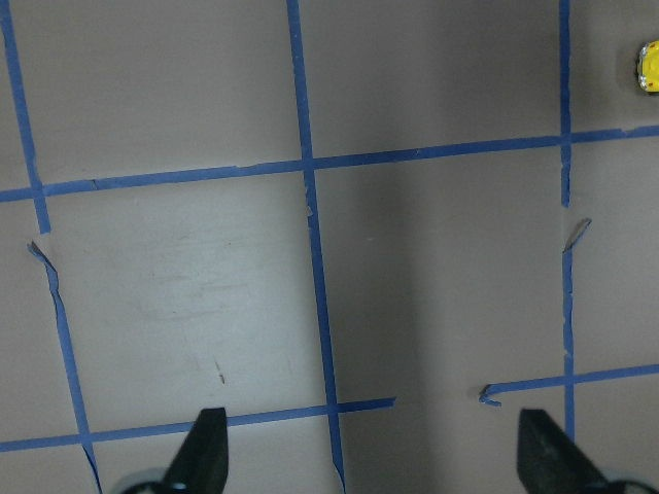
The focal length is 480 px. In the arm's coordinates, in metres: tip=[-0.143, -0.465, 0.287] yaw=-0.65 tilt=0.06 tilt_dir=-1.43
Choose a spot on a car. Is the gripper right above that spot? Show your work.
Car: pixel (644, 71)
Spot straight below the gripper: (331, 263)
Error right in the image ≈ 0.285 m
Error up in the image ≈ 0.173 m
Image right, in the arm's axes = (cos(yaw), sin(yaw)) = (cos(-0.65), sin(-0.65)) = (0.796, -0.605)
Image up, in the arm's axes = (-sin(yaw), cos(yaw)) = (0.605, 0.796)
Move = error right × image right + error up × image up = 0.285 × (0.796, -0.605) + 0.173 × (0.605, 0.796) = (0.332, -0.035) m
Target = tip + move = (-0.143, -0.465) + (0.332, -0.035) = (0.189, -0.500) m
Length of the move = √(0.332² + (-0.035)²) = 0.334 m
Lined up (within 0.02 m)? 0.334 ≥ 0.02, so no
